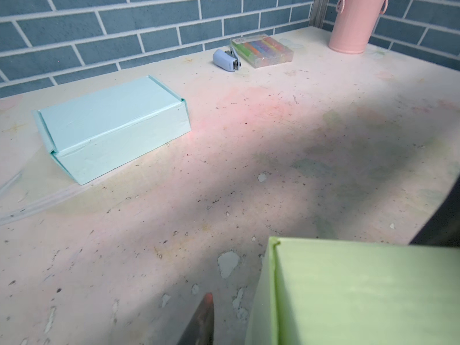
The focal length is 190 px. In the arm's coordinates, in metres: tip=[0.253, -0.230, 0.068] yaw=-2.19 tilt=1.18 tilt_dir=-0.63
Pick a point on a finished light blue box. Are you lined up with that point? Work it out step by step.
Finished light blue box: at (100, 130)
Going straight down, the gripper lands at: (237, 324)
Gap right in the picture ≈ -0.154 m
Gap up in the picture ≈ 0.166 m
Picture right, in the arm's axes = (cos(yaw), sin(yaw)) = (cos(-2.19), sin(-2.19)) = (-0.580, -0.814)
Picture up, in the arm's axes = (-sin(yaw), cos(yaw)) = (0.814, -0.580)
Move = gap right · picture right + gap up · picture up = -0.154 · (-0.580, -0.814) + 0.166 · (0.814, -0.580) = (0.224, 0.029) m
New position = tip + move = (0.253, -0.230) + (0.224, 0.029) = (0.477, -0.201) m
Length of the move = √(0.224² + 0.029²) = 0.226 m
Lined up (within 0.02 m)? 0.226 ≥ 0.02, so no
